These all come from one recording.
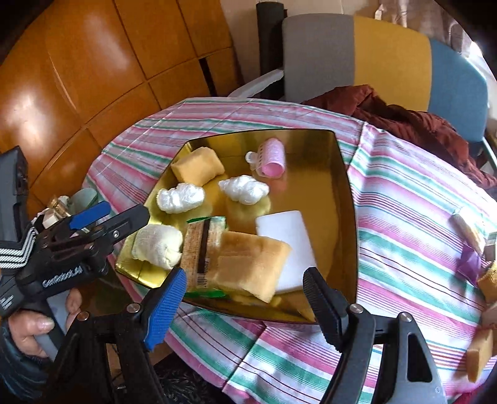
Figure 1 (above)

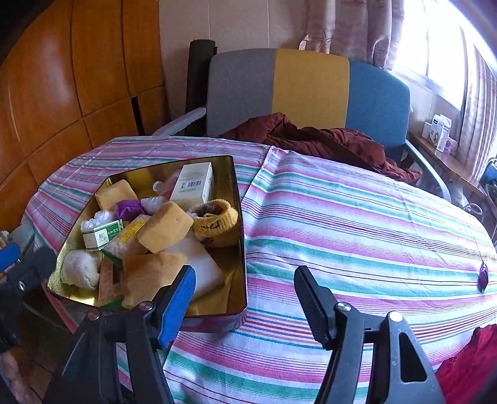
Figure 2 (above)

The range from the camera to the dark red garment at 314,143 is 52 cm.
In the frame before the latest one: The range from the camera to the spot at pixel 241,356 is 16 cm.
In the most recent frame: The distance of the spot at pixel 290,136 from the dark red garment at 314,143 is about 9 cm.
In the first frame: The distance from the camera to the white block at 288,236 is 21 cm.
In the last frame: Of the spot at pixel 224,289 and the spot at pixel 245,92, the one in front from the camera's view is the spot at pixel 224,289.
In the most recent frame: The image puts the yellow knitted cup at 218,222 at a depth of 21 cm.
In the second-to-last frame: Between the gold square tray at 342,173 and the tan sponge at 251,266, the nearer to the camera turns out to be the tan sponge.
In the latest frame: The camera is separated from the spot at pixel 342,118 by 75 cm.
